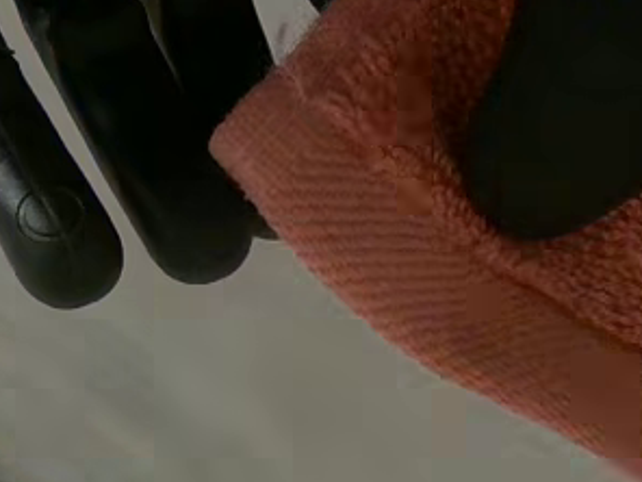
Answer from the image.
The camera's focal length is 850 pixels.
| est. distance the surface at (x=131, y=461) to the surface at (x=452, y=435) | 20.8 cm |
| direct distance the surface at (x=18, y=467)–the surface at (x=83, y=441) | 4.9 cm |
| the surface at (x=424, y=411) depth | 52.9 cm |
